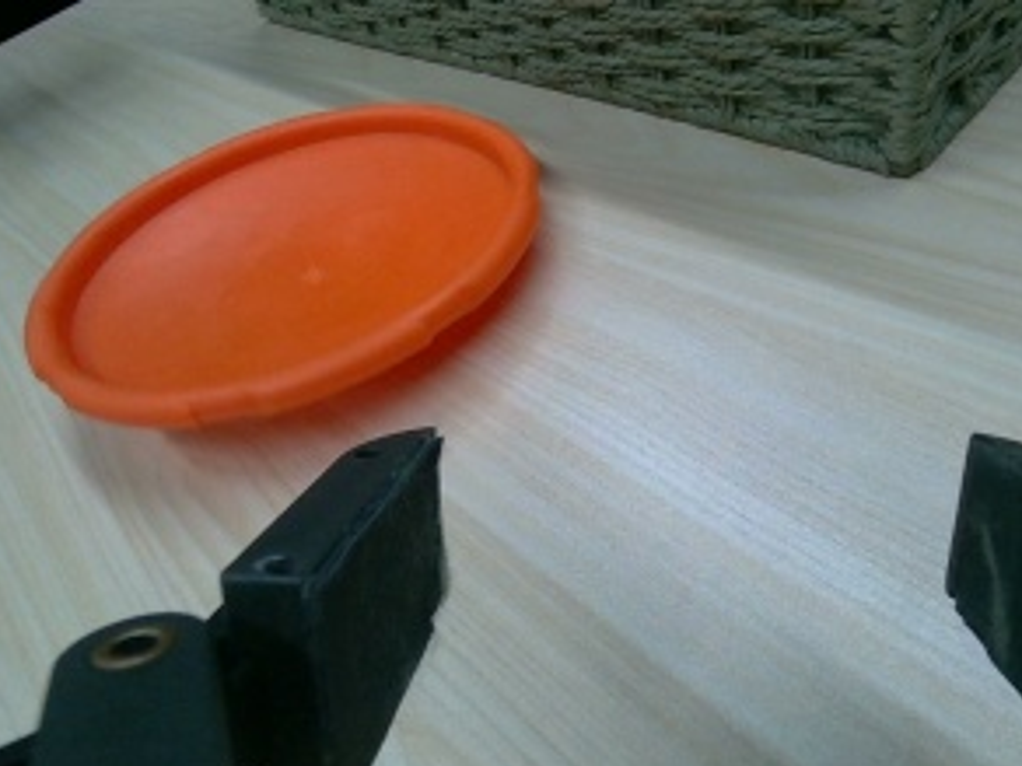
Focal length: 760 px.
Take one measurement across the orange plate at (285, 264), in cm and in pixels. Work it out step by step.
Real size ≈ 15.2 cm
Edges: (33, 366), (533, 166)
Size in pixels = √((533 - 33)² + (366 - 166)²) = 539 px
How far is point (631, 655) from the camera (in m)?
0.142
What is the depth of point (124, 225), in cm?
25.4
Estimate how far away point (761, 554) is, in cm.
14.8
